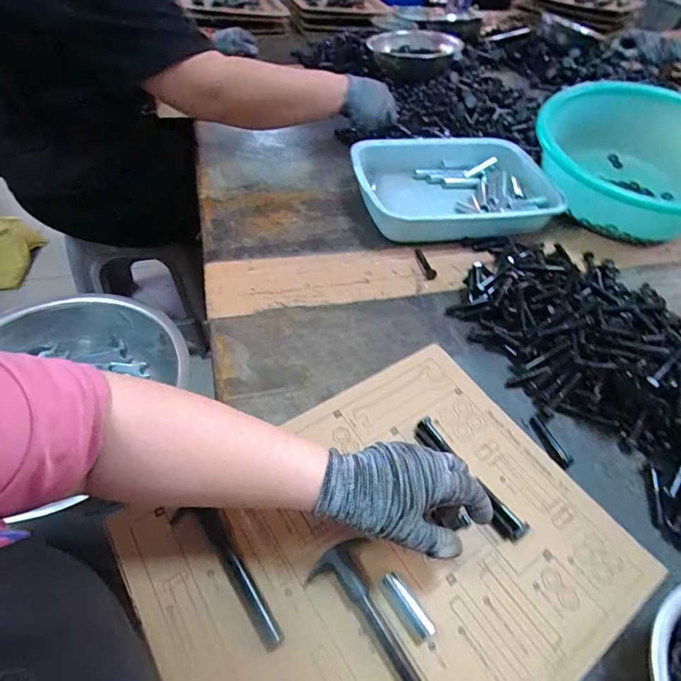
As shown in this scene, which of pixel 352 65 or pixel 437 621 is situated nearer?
pixel 437 621

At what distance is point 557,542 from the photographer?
393 mm

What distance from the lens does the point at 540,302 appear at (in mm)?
553

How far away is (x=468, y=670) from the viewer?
12.83 inches

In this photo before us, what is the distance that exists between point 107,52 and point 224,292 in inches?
22.14

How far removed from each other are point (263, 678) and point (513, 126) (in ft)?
3.48

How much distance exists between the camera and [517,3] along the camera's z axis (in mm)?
1706

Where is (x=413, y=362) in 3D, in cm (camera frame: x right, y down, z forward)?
(8.5, 2.5, 51.3)

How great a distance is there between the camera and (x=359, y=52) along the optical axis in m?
1.08

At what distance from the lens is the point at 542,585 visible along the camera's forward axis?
0.37m

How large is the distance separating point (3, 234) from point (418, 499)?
2.21 m

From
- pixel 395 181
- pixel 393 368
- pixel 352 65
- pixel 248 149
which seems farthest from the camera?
pixel 352 65

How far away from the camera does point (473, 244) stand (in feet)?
2.26

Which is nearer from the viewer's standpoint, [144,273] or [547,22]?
[547,22]

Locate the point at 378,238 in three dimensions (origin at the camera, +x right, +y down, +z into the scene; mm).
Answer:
(59, -158, 688)

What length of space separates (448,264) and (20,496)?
56.8 centimetres

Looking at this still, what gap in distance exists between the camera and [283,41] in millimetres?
1350

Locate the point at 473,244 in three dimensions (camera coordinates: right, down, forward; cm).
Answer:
(20.7, -14.9, 68.9)

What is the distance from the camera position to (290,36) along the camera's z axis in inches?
52.79

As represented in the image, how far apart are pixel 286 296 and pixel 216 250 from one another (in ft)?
0.46

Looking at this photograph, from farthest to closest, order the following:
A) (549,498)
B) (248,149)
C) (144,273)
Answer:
(144,273) → (248,149) → (549,498)

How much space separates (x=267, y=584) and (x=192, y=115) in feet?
2.86

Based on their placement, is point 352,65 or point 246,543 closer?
point 246,543
